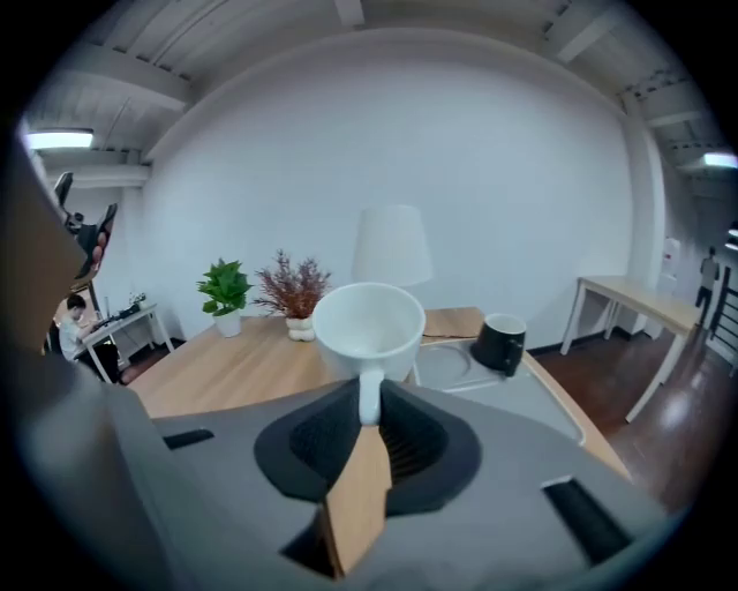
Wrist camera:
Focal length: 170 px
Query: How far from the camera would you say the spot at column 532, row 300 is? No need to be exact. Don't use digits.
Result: nine hundred ninety-five millimetres
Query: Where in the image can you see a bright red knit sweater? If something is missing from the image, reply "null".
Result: null
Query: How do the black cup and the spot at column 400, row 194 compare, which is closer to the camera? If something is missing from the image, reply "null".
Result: the black cup
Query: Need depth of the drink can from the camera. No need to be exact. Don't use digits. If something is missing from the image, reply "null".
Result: null
